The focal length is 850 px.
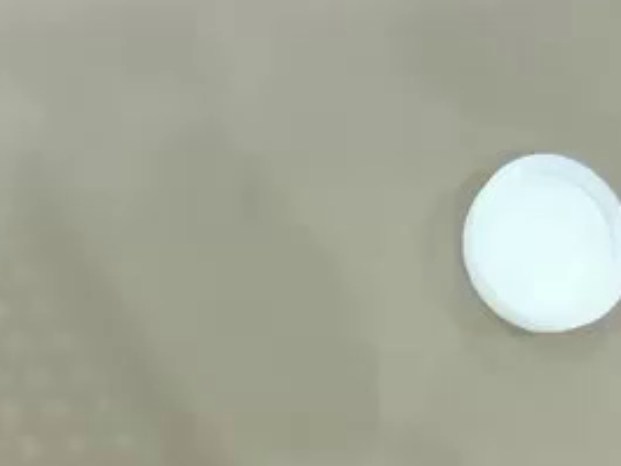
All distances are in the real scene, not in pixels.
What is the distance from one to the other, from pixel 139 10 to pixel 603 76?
0.16 meters

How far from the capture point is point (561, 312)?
0.26 m

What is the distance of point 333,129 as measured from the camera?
270 millimetres

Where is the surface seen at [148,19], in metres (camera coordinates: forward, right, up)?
(0.273, -0.052, 0.072)

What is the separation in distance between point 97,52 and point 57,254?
0.07 metres

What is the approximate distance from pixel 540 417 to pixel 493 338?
29mm

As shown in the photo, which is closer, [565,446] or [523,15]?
[565,446]

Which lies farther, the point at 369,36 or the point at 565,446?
the point at 369,36

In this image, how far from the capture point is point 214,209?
26.0 cm

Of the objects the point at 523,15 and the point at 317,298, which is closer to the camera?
the point at 317,298

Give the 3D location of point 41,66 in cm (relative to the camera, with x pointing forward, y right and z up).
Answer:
(26.6, -8.7, 5.6)

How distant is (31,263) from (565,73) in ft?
0.62

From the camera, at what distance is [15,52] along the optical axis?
0.876 feet

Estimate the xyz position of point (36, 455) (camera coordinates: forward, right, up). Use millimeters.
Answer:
(239, -81, -67)

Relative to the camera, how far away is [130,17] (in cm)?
27.3

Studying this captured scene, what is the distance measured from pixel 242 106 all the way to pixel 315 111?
0.076ft

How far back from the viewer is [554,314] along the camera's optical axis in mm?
257

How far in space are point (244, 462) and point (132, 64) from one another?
0.13 m

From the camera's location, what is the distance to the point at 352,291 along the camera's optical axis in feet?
0.85

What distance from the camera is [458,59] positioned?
0.917 feet

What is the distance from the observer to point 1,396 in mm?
241
